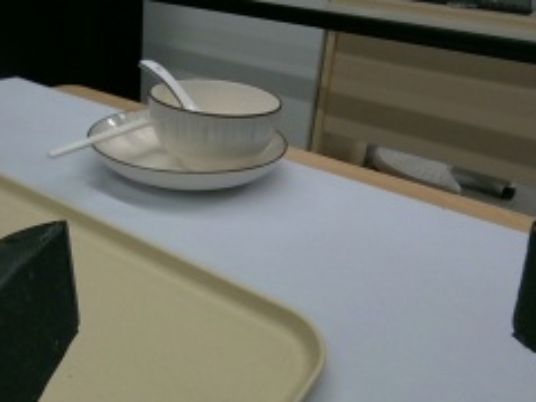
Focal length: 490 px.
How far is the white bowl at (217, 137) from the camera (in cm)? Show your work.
Real size ≈ 9.7 cm
Edges: (155, 125), (273, 125)
Size in the image = 273 - 155 = 118 px
Depth = focal length × real size / size in the image = 490 × 9.7 / 118 = 40.3 cm
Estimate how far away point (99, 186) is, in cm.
40.4
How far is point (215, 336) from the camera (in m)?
0.253
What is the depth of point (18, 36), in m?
1.227
